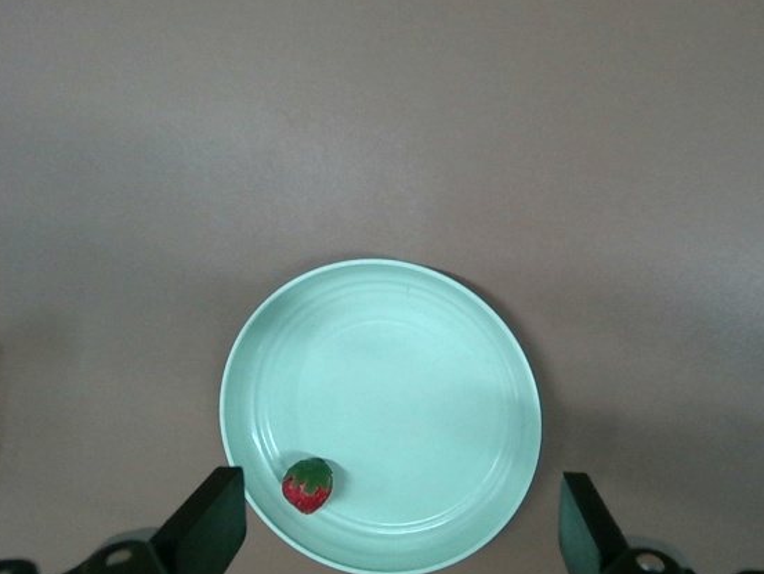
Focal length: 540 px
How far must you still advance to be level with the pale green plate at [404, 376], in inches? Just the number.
7.0
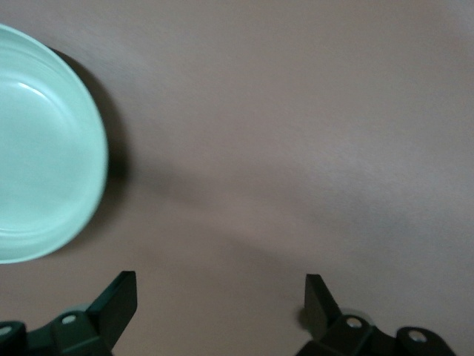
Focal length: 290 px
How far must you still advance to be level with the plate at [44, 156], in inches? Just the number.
3.9
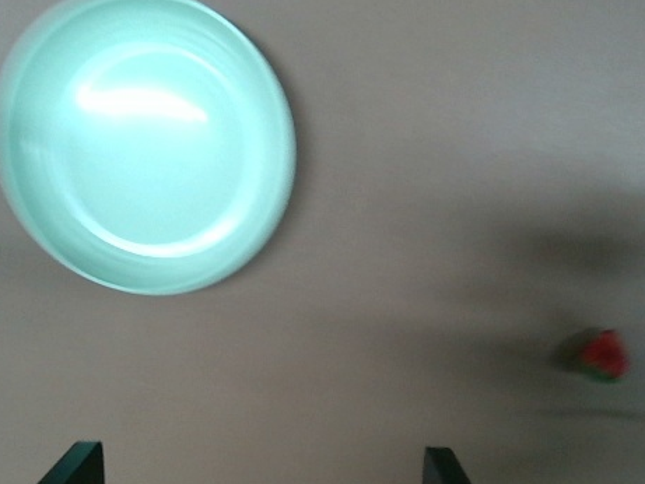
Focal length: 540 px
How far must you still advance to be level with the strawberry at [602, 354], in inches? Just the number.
8.9
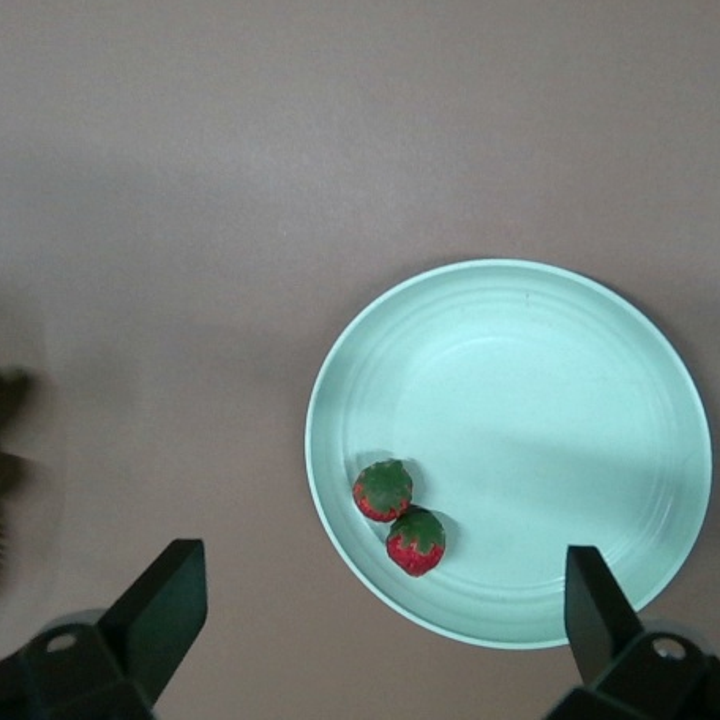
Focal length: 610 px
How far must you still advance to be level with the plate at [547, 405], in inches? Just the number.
5.9
